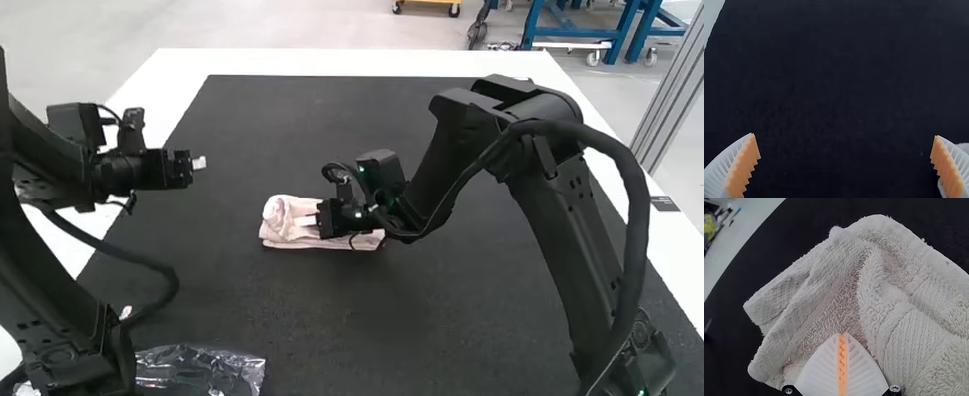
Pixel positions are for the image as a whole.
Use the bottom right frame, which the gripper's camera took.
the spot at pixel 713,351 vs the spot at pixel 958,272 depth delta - 148mm
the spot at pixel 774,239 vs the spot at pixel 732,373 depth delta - 94mm
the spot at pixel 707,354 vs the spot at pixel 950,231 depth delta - 137mm
